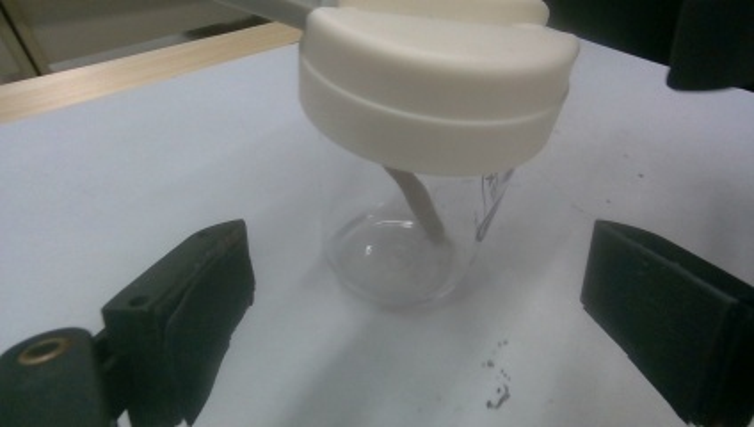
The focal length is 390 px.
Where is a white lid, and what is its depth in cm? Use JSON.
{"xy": [433, 93], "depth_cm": 8.9}
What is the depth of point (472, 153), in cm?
9.9
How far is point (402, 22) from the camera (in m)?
0.10
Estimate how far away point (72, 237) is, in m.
0.18
